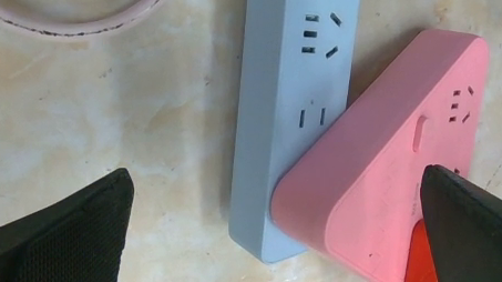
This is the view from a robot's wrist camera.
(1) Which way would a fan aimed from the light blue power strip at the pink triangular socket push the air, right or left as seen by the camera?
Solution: Right
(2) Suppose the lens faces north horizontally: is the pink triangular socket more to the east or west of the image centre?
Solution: East
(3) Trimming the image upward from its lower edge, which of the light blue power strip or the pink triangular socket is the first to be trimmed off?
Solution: The pink triangular socket
